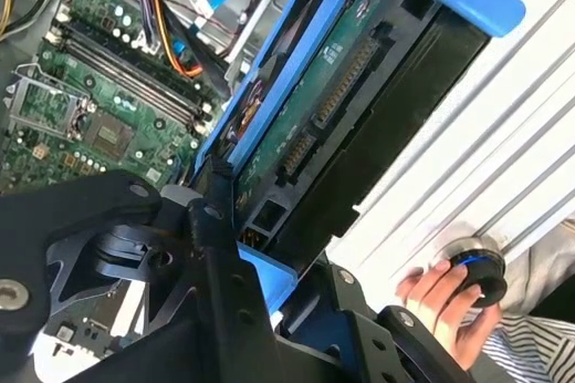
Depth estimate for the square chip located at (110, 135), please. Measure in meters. approx. 0.435 m
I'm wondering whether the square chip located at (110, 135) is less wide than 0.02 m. no
